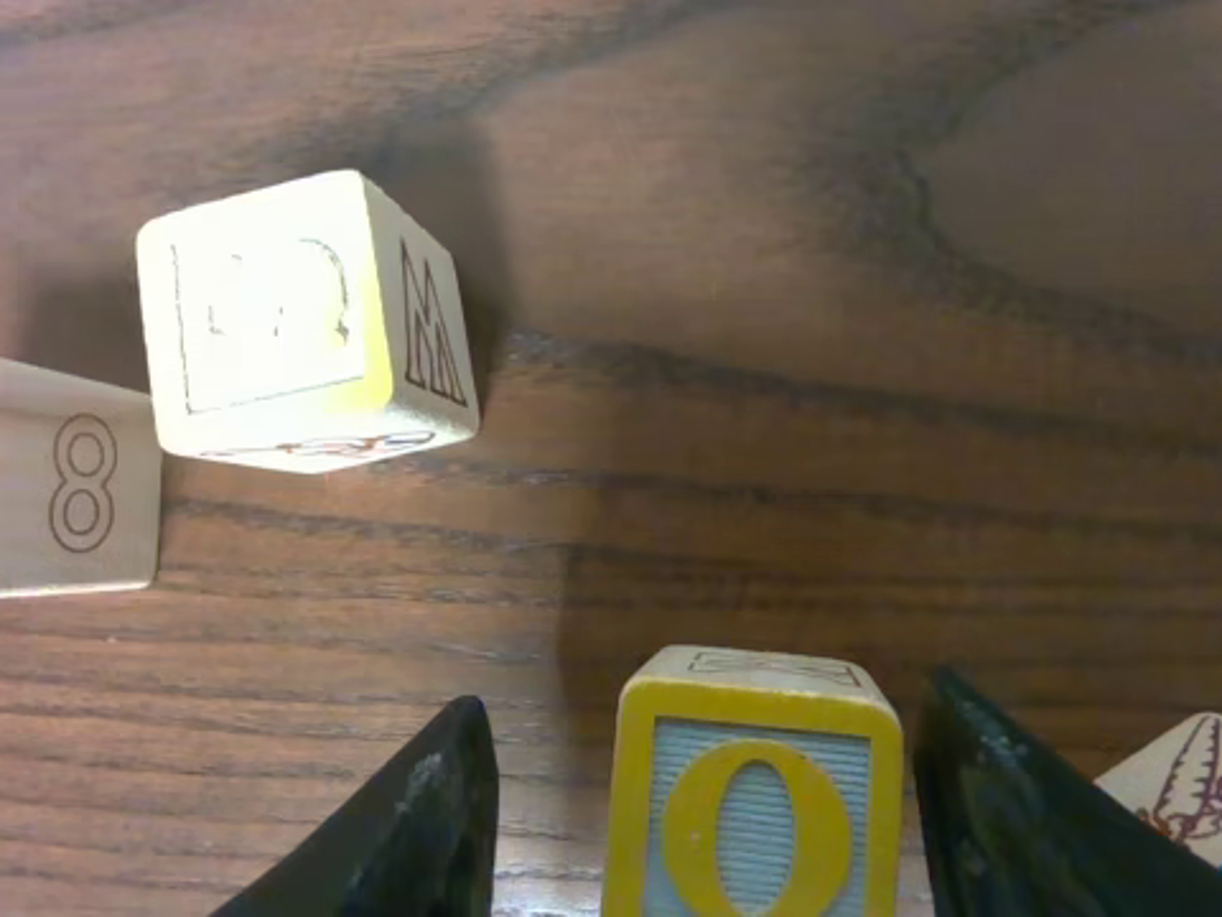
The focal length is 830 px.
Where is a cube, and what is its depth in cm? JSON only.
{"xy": [19, 457], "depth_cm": 10.3}
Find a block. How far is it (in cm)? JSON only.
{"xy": [309, 345], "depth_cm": 9.6}
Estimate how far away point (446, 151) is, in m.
0.131
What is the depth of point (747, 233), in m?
0.125
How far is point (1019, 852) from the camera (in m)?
0.069
